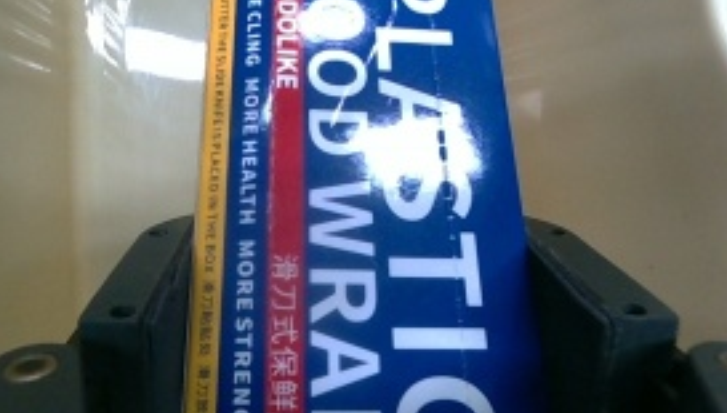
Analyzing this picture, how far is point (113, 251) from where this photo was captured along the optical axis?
0.703ft

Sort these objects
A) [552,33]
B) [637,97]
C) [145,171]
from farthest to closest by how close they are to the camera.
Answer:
[145,171] > [552,33] > [637,97]

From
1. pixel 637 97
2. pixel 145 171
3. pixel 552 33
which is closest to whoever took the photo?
pixel 637 97

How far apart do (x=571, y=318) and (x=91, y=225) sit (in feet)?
0.611

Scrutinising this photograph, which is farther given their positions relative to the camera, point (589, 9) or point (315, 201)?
point (589, 9)

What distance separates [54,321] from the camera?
188 mm

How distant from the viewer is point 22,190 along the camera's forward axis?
15.9cm

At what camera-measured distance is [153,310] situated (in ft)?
0.224

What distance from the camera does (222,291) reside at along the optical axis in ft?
0.268

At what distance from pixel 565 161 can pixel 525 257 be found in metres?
0.075

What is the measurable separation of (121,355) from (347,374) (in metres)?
0.030

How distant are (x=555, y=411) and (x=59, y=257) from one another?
0.175 metres

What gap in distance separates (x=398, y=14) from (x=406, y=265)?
0.045 m

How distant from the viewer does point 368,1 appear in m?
0.103

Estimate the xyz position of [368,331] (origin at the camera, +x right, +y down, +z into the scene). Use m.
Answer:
(0.001, 0.018, 0.082)

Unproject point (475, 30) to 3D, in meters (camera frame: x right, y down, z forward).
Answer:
(0.020, -0.031, 0.107)

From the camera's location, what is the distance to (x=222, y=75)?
93 mm

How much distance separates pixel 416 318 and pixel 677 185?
2.76 inches

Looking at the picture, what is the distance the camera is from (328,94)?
95 mm

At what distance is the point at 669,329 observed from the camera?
0.074m

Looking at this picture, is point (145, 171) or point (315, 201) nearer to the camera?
point (315, 201)

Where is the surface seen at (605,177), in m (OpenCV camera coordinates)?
(0.057, -0.007, 0.145)
